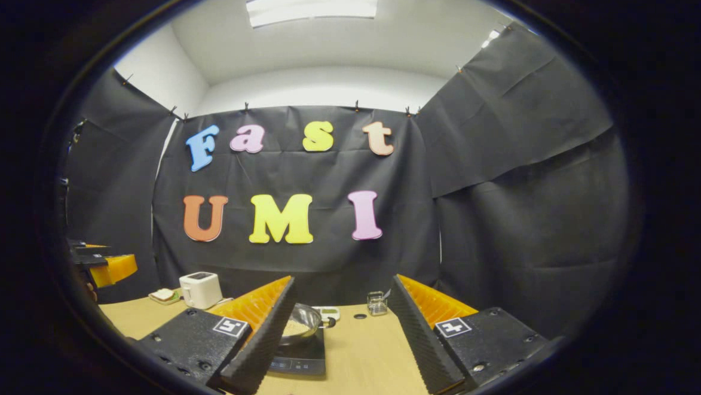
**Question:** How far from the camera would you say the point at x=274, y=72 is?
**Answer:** 1873 millimetres.

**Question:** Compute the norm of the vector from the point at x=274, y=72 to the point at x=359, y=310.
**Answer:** 2888 millimetres.

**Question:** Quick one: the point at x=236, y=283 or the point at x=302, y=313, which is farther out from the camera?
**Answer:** The point at x=236, y=283.

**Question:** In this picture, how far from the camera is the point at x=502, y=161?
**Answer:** 655 millimetres.

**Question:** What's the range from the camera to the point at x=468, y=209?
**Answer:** 898 millimetres.

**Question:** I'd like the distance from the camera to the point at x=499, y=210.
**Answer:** 684 millimetres.

